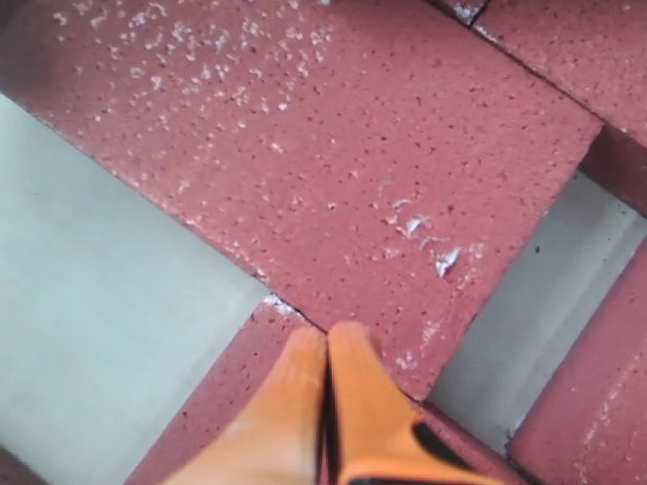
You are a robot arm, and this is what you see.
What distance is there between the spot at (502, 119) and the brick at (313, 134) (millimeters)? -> 67mm
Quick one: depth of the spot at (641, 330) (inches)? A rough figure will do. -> 8in
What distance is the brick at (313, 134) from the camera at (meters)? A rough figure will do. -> 0.20m
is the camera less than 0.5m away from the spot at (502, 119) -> yes
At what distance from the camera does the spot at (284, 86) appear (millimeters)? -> 206mm
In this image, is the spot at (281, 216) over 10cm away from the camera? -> yes
